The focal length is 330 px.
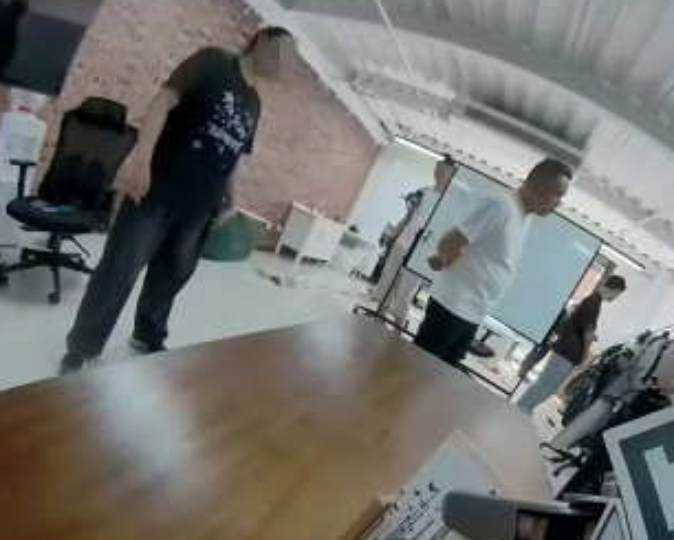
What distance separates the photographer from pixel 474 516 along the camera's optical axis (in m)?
0.14

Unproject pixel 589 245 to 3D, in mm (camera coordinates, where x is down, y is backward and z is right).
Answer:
(-266, -1926, 1687)

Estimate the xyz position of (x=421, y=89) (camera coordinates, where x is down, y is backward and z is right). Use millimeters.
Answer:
(-2385, -4223, 987)

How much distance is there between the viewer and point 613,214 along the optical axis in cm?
364.3

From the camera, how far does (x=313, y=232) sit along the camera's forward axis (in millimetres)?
4964

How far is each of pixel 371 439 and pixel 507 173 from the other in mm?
5547

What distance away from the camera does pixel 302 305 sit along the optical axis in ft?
11.04

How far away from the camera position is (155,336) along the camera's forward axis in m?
1.60

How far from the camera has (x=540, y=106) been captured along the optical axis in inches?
121.85

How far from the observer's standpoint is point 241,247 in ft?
12.40

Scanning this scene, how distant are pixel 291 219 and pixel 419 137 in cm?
245.7

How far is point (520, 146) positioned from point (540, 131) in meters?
0.29

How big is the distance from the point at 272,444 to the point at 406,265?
228.0cm

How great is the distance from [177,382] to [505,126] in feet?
13.17

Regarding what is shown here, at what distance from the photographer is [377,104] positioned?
17.080 feet

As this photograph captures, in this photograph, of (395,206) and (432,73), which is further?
(395,206)

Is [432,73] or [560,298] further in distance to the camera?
[432,73]

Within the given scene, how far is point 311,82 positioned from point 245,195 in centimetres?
161.1

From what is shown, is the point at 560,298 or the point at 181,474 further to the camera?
the point at 560,298

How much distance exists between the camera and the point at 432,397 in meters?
0.62

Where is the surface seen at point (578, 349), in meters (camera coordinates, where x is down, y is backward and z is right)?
(0.618, -2.466, 2.180)

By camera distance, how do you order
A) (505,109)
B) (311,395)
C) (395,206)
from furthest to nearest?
(395,206) > (505,109) > (311,395)

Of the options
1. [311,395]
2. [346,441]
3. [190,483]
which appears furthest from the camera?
[311,395]
